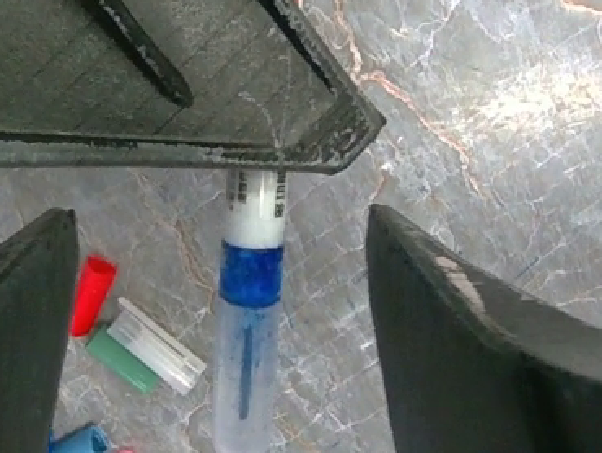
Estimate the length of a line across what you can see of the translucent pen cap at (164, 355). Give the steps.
Real size ≈ 3.9 cm
Edges: (119, 317), (195, 380)
Apparent size = √((195 - 119)² + (380 - 317)²) = 99 px
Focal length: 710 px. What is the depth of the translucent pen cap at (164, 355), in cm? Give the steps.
Depth = focal length × real size / apparent size = 710 × 3.9 / 99 = 28.0 cm
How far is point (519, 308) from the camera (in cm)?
9.2
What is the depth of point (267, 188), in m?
0.133
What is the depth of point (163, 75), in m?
0.112
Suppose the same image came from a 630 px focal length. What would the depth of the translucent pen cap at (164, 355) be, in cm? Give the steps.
Depth = focal length × real size / apparent size = 630 × 3.9 / 99 = 24.8 cm
